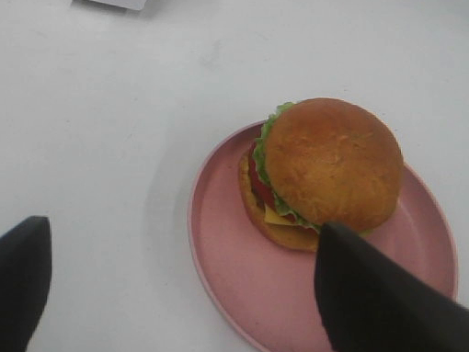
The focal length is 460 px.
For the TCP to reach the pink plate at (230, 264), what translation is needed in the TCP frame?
The displacement from the fingertips to the pink plate at (230, 264) in the end-effector frame is 1.3 in to the right, 5.6 in down and 7.3 in forward.

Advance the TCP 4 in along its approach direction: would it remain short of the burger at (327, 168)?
yes

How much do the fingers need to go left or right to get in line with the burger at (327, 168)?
Lining my fingers up with the burger at (327, 168) takes a sideways move of 3.7 in to the right.

